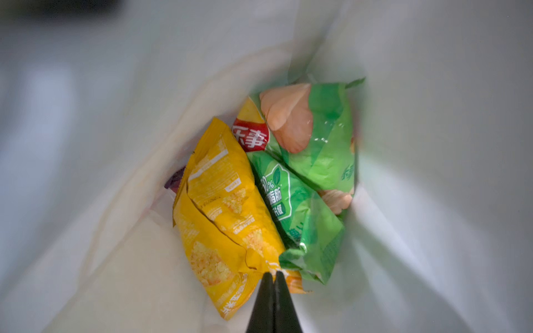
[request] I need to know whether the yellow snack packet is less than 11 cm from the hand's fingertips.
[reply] yes
